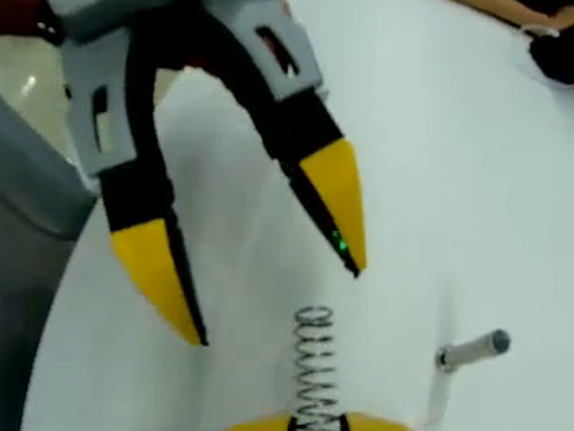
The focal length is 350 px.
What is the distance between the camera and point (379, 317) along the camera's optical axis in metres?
0.182

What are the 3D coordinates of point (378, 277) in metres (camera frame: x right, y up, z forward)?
(0.054, -0.036, 0.195)

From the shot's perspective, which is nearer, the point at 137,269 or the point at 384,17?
the point at 137,269

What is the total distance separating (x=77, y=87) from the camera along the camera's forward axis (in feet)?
0.353

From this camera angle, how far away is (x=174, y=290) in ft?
0.357

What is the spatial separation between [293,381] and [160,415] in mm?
78

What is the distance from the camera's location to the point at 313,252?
8.01 inches

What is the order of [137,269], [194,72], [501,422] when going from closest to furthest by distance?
1. [137,269]
2. [501,422]
3. [194,72]

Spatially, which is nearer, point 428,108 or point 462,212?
point 462,212

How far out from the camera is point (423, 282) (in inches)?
7.57

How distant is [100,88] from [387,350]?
0.187 m

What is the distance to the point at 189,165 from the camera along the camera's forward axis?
0.789 ft

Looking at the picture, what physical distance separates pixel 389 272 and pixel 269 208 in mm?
85

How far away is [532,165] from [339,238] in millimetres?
236

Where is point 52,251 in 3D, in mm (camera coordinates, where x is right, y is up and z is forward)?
(-207, -25, 249)

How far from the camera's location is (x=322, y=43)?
326mm

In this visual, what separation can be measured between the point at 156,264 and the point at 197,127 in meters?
0.176

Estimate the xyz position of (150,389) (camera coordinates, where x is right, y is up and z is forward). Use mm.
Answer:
(-79, -94, 162)

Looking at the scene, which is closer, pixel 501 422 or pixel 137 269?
pixel 137 269

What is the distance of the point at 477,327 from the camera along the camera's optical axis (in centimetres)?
17.5

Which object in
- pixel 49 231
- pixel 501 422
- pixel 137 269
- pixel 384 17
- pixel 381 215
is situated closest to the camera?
pixel 137 269

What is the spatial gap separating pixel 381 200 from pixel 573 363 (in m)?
0.182

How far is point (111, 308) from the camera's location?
187 millimetres
